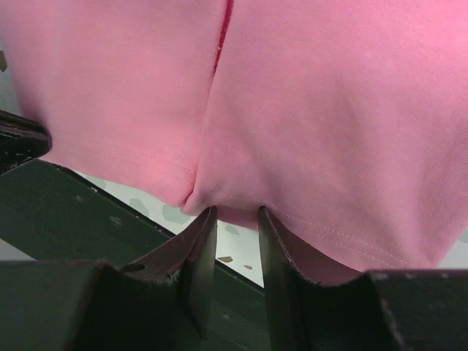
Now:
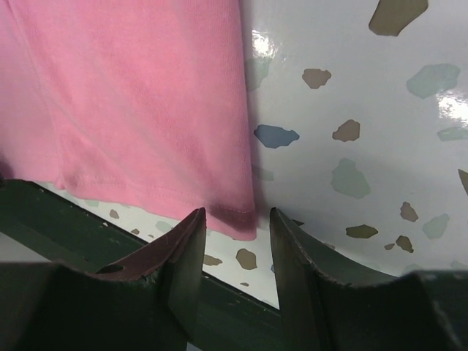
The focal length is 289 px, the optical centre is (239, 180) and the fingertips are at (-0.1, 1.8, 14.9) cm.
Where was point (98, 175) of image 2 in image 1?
[238, 195]
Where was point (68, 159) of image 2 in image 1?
[212, 172]
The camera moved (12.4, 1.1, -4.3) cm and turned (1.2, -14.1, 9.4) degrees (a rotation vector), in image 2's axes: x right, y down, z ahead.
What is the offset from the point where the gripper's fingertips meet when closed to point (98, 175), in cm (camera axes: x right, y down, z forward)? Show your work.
Match in image 1: (238, 195)
Lens distortion: small
Corrected for the turn = (238, 195) rotated by (-1.2, 14.1, -9.4) degrees = (313, 196)
Disparity in x = 313 - 98 = 215 px
Pixels from centre = 313 - 239 = 74 px
Depth = (focal length * move right - pixels from centre * move ahead) / disparity = (289 * 12.4 - 74 * (-4.3)) / 215 = (3583.6 - (-318.2)) / 215 = 3901.8 / 215 = 18.1 cm
Right of the camera ~ -9.0 cm
Down from the camera ~ -0.3 cm
Offset = (right, down, depth) - fingertips = (-9.0, -0.3, 18.1) - (-0.1, 1.8, 14.9) = (-8.9, -2.1, 3.2) cm
Between the fingers? no
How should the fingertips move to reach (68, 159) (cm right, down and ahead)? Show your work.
Match in image 1: (212, 172)
Lens distortion: small
Corrected for the turn = (212, 172) rotated by (-1.2, 14.1, -9.4) degrees = (283, 177)
Disparity in x = 283 - 68 = 215 px
Pixels from centre = 283 - 239 = 44 px
Depth = (focal length * move right - pixels from centre * move ahead) / disparity = (289 * 12.4 - 44 * (-4.3)) / 215 = (3583.6 - (-189.2)) / 215 = 3772.8 / 215 = 17.5 cm
Right of the camera = (x - centre x) * depth / focal length = (68 - 239) * 17.5 / 289 = -10.4 cm
Down from the camera = (y - centre y) * depth / focal length = (159 - 180) * 17.5 / 289 = -1.3 cm
Offset = (right, down, depth) - fingertips = (-10.4, -1.3, 17.5) - (-0.1, 1.8, 14.9) = (-10.3, -3.1, 2.6) cm
Between the fingers? no
